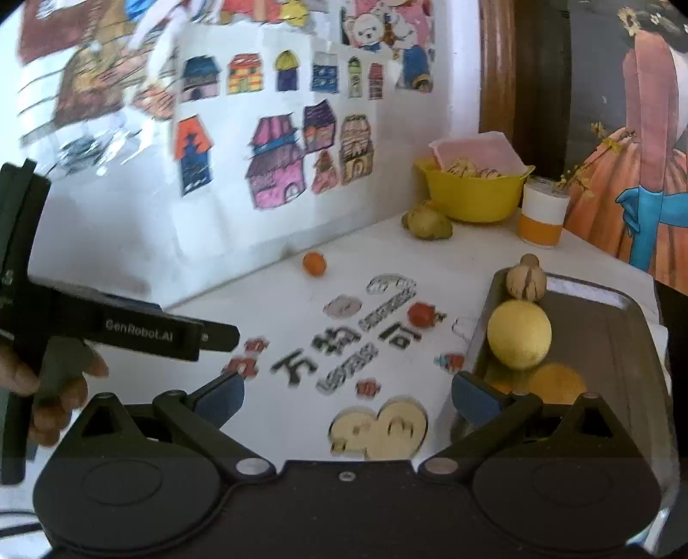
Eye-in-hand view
What's the depth to the point at (x=546, y=63)? Report lengths in inches. Answer: 20.9 inches
Compare the depth of the point at (x=355, y=459) and the point at (x=298, y=121). Which is farther? Answer: the point at (x=298, y=121)
How far is the point at (x=298, y=121) to the point at (x=355, y=459)? Report lengths in inches. Answer: 13.8 inches
Judging from the image, how far is the point at (x=163, y=172) from the point at (x=255, y=183)? Report lengths in inches. Answer: 4.3 inches
depth of the point at (x=413, y=373)
Report lengths in inches. Answer: 10.0 inches
For the point at (x=163, y=172) and the point at (x=188, y=262), whose distance to the camera is larger? Answer: the point at (x=188, y=262)
